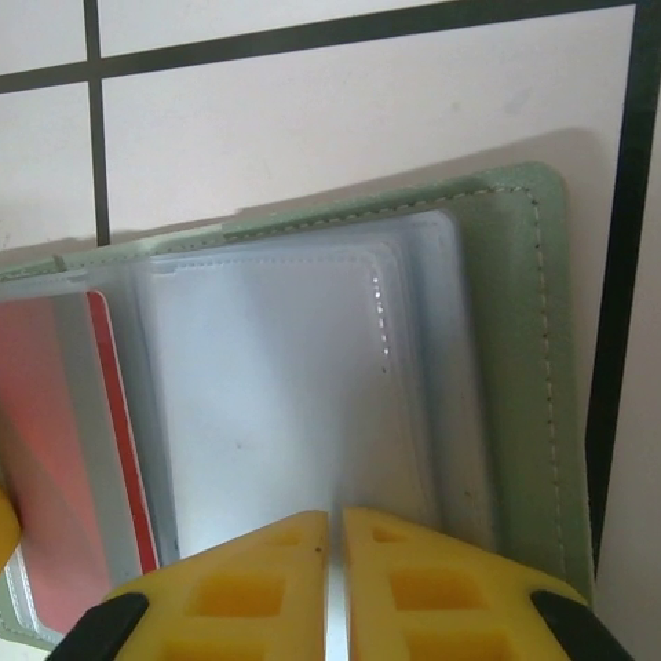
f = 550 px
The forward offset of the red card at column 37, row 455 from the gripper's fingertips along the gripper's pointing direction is 3.4 centimetres.
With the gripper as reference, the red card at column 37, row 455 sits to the left.
